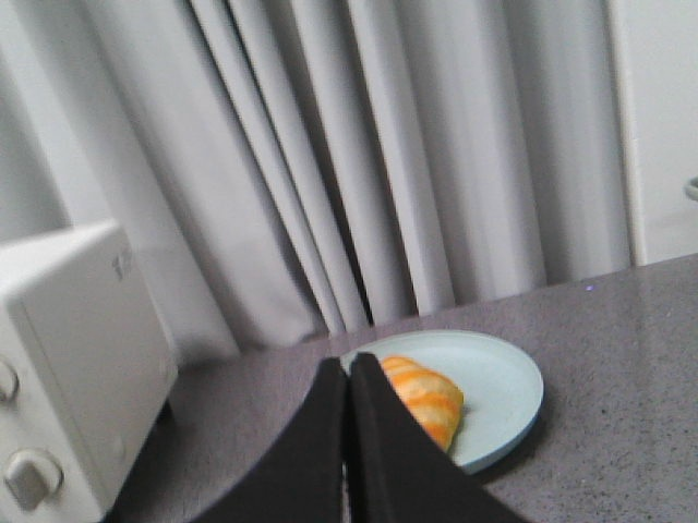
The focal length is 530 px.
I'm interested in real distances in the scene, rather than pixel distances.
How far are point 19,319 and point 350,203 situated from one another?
0.362 meters

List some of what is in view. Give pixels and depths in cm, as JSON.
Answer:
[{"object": "bread", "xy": [425, 398], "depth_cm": 40.8}, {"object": "oven", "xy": [65, 361], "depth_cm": 36.8}]

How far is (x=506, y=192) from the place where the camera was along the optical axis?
2.056 feet

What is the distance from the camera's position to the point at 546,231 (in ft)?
2.148

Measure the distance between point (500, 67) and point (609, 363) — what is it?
1.077 ft

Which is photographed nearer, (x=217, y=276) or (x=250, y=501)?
(x=250, y=501)

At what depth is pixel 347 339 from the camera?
633 millimetres

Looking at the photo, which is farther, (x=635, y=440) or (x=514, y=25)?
(x=514, y=25)

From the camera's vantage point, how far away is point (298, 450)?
0.077 m

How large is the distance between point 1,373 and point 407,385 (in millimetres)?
277

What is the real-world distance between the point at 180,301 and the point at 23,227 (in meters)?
0.195

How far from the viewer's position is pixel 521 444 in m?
0.399

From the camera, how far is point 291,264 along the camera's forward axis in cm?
65.1

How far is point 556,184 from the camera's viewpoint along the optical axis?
63.6 cm

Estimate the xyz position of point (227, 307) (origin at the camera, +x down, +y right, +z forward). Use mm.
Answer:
(72, -157, 667)

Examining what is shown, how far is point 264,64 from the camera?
1.899 ft

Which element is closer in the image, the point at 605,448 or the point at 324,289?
the point at 605,448

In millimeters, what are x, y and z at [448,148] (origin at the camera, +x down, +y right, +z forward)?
(-118, 111, 623)
